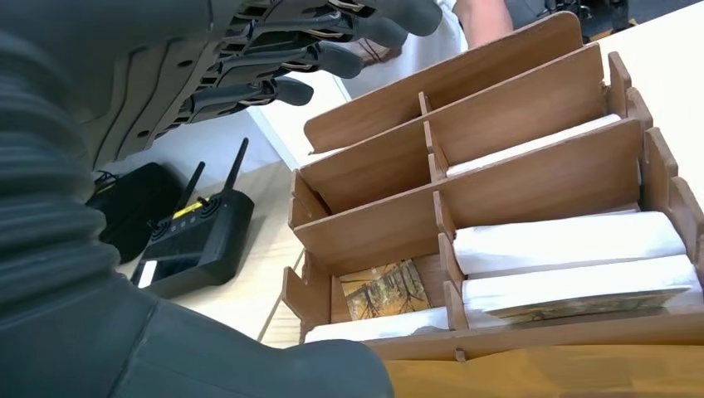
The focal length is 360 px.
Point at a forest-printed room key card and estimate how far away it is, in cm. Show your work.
Location: (382, 289)
Endpoints: (346, 301), (421, 283)
Apparent size = √((421 − 346)² + (301 − 283)²) = 77 px
True size ≈ 5.3 cm
Depth = focal length × true size ÷ apparent size = 360 × 5.3 ÷ 77 = 24.8 cm
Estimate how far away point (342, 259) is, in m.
0.247
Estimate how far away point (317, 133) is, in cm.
27.0
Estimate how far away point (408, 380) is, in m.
0.190
